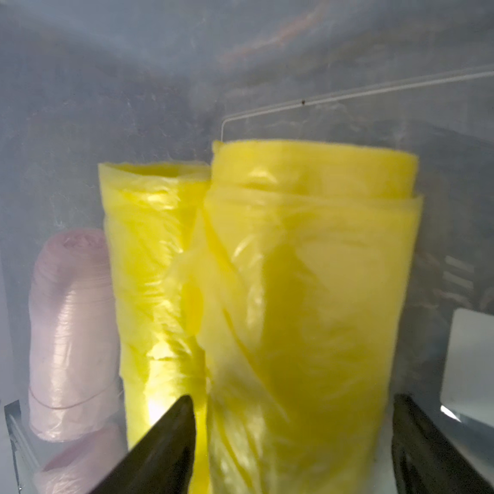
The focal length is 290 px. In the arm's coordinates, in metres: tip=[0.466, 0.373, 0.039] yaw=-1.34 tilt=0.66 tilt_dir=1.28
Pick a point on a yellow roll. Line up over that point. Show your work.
Yellow roll: pixel (152, 195)
Spot straight below the gripper: (290, 416)
Gap right in the picture ≈ -0.032 m
Gap up in the picture ≈ 0.066 m
Picture right, in the arm's axes = (cos(yaw), sin(yaw)) = (cos(-1.34), sin(-1.34)) = (0.229, -0.973)
Picture up, in the arm's axes = (-sin(yaw), cos(yaw)) = (0.973, 0.229)
Move = gap right × picture right + gap up × picture up = -0.032 × (0.229, -0.973) + 0.066 × (0.973, 0.229) = (0.057, 0.046) m
Target = tip + move = (0.466, 0.373) + (0.057, 0.046) = (0.523, 0.419) m
Distance to move = √(0.057² + 0.046²) = 0.073 m
Already lined up (within 0.02 m)? 0.073 ≥ 0.02, so no
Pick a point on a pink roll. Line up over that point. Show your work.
Pink roll: pixel (75, 344)
Spot straight below the gripper: (290, 416)
Gap right in the picture ≈ -0.149 m
Gap up in the picture ≈ -0.013 m (as if seen from straight overhead; perspective puts the point's pixel above the landing spot)
Picture right, in the arm's axes = (cos(yaw), sin(yaw)) = (cos(-1.34), sin(-1.34)) = (0.229, -0.973)
Picture up, in the arm's axes = (-sin(yaw), cos(yaw)) = (0.973, 0.229)
Move = gap right × picture right + gap up × picture up = -0.149 × (0.229, -0.973) + (-0.013) × (0.973, 0.229) = (-0.047, 0.142) m
Target = tip + move = (0.466, 0.373) + (-0.047, 0.142) = (0.419, 0.515) m
Distance to move = √((-0.047)² + 0.142²) = 0.150 m
Already lined up (within 0.02 m)? 0.150 ≥ 0.02, so no
